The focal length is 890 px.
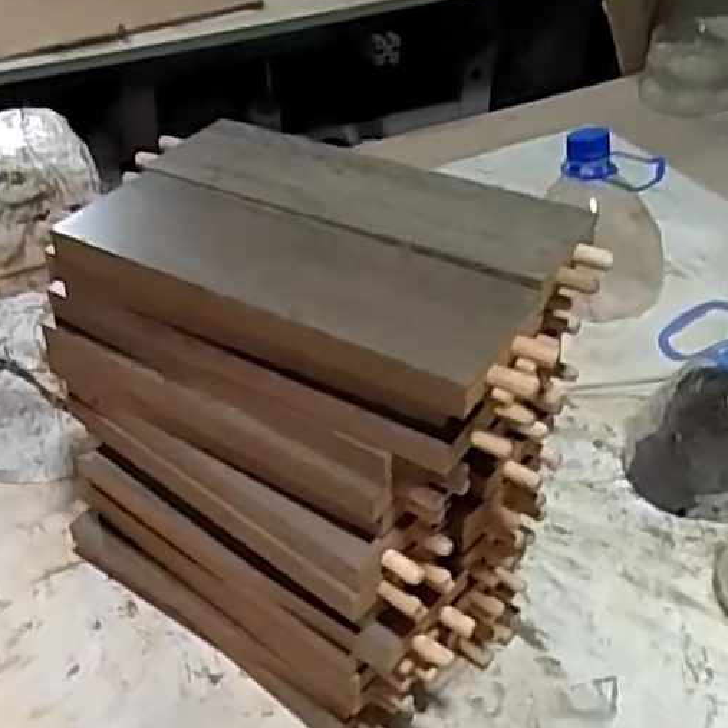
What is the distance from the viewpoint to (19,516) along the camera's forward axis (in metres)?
0.57

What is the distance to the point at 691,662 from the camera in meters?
0.49

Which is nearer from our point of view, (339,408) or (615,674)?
(339,408)

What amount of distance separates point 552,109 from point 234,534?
793 millimetres

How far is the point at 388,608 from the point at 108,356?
183 mm

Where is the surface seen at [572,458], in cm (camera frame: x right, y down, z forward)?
(14.0, 6.5, 61.3)

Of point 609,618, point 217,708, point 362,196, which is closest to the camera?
point 362,196

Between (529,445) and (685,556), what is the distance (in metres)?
0.18

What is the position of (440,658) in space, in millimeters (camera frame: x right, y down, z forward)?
(33, 130, 385)

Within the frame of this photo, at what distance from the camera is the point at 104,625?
1.635 feet

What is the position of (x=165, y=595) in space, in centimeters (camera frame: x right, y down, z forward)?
(-11.5, 13.5, 50.1)

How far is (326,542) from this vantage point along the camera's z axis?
36.8 cm

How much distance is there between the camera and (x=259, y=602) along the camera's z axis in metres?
0.43

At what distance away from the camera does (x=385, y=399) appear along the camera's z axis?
337mm

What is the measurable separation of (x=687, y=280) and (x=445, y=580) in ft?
1.39

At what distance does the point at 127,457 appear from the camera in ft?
1.51

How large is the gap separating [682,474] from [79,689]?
0.38m

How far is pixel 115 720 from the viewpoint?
1.464 ft

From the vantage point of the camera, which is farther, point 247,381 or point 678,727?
point 678,727

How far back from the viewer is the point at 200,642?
0.49 meters

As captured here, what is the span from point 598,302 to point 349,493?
15.65 inches

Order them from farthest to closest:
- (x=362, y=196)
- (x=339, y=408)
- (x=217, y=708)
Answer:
(x=217, y=708), (x=362, y=196), (x=339, y=408)

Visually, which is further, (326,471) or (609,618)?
(609,618)
